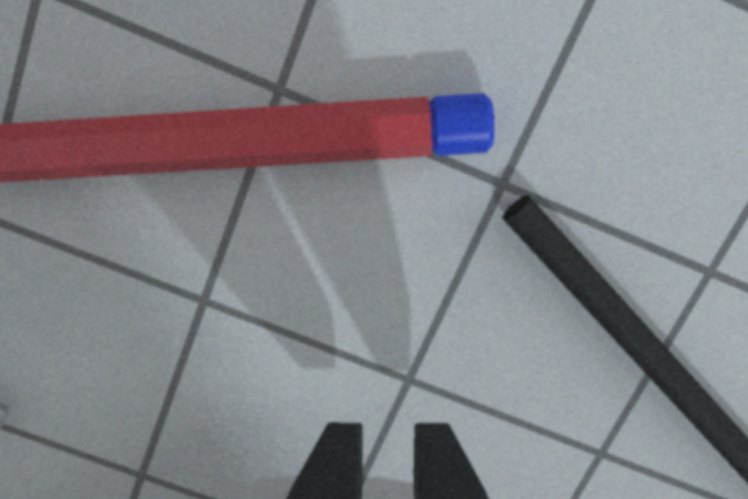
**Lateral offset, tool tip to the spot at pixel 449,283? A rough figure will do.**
0.01 metres right.

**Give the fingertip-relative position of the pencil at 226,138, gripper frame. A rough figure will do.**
0.03 metres left; 0.05 metres up; 0.01 metres forward.

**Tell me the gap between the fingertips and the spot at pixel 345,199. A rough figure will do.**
Around 0.04 metres.

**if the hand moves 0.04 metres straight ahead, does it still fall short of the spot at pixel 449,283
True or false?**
False.

